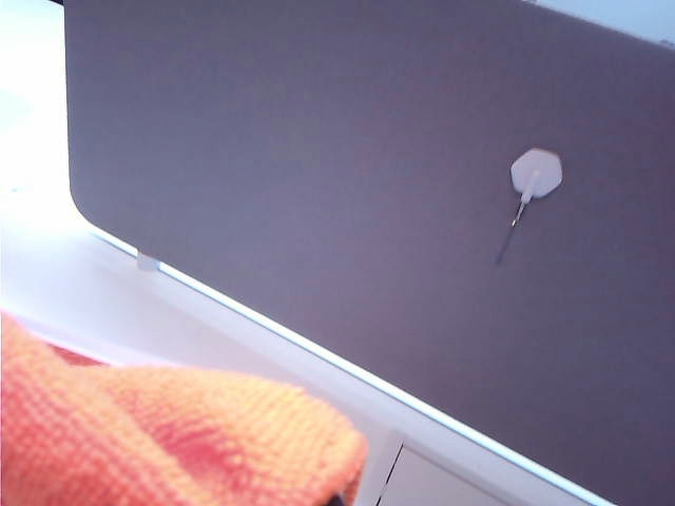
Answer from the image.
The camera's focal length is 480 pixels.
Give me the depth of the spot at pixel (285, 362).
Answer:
45.7 centimetres
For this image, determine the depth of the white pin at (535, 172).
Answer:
31.0 centimetres
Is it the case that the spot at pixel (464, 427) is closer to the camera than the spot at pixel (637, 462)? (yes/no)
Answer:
no
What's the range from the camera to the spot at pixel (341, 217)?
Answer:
38.3 centimetres
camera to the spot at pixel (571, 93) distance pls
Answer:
28.6 centimetres
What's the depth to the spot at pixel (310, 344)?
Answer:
47.2 centimetres
